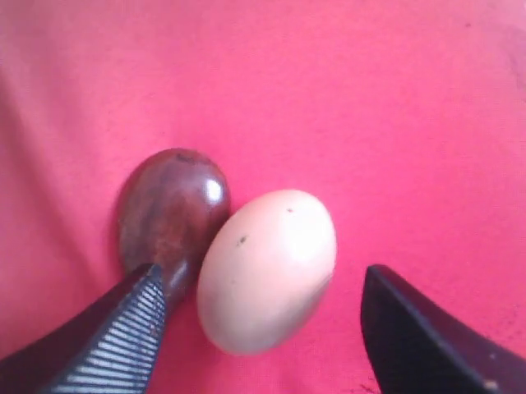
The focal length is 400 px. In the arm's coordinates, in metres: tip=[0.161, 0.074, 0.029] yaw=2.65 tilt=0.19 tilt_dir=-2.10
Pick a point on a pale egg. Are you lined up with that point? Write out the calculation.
Pale egg: at (267, 266)
Going straight down, the gripper lands at: (266, 294)
Error right in the image: about 0.001 m
Error up in the image: about 0.009 m
Image right, in the arm's axes = (cos(yaw), sin(yaw)) = (cos(2.65), sin(2.65)) = (-0.882, 0.472)
Image up, in the arm's axes = (-sin(yaw), cos(yaw)) = (-0.472, -0.882)
Move = error right * image right + error up * image up = 0.001 * (-0.882, 0.472) + 0.009 * (-0.472, -0.882) = (-0.005, -0.007) m
Target = tip + move = (0.161, 0.074) + (-0.005, -0.007) = (0.156, 0.067) m
Distance to move = sqrt((-0.005)^2 + (-0.007)^2) = 0.009 m
Lined up (within 0.02 m)? 0.009 < 0.02, so yes
